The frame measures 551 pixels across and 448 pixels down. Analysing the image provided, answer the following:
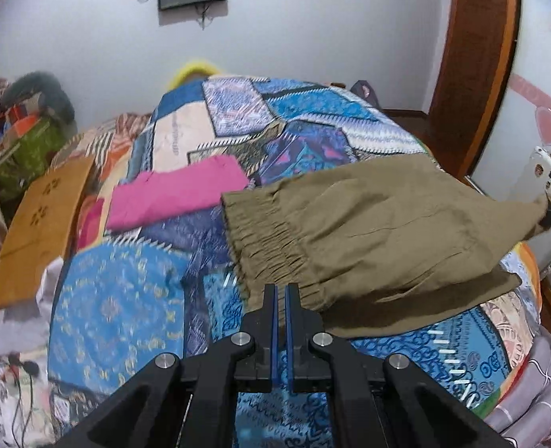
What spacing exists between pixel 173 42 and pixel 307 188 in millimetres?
1469

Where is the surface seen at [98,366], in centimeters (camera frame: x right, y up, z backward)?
(-18.9, -14.8, -17.3)

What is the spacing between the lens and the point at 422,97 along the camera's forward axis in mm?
1899

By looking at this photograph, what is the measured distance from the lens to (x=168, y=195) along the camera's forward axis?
376mm

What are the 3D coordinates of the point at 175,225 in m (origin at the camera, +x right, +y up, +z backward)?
(-0.143, -0.001, -0.329)

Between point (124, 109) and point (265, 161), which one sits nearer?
point (265, 161)

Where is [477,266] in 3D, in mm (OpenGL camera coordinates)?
(153, -31, -136)

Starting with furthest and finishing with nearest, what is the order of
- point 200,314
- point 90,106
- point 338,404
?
1. point 90,106
2. point 200,314
3. point 338,404

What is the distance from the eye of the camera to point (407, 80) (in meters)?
1.719

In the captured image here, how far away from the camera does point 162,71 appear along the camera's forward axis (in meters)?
1.180

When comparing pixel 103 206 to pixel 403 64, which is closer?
pixel 103 206

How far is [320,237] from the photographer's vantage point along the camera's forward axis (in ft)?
0.682

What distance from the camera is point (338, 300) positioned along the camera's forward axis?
0.159m

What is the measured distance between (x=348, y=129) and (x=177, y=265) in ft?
1.456

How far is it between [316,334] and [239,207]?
7.42 inches

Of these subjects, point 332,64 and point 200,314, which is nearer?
point 200,314

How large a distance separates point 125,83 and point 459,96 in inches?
102.55

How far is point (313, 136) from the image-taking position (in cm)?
44.8

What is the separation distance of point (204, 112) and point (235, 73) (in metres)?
1.005

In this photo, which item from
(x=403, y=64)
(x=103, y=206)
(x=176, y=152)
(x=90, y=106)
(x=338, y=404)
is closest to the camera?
(x=338, y=404)

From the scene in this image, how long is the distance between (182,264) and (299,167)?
0.243m

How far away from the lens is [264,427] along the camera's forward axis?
0.130 metres

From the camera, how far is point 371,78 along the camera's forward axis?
5.387 ft
